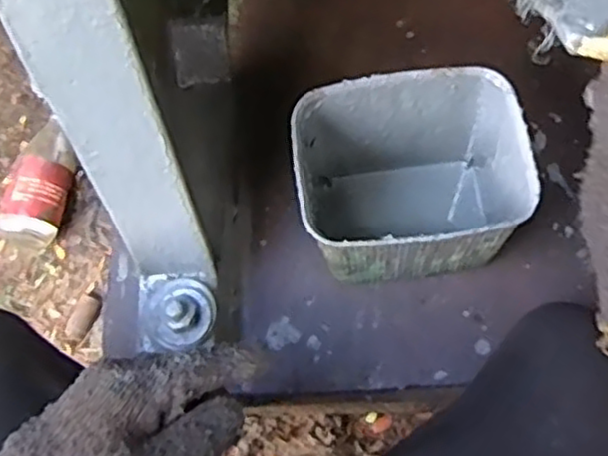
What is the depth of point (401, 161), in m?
0.50
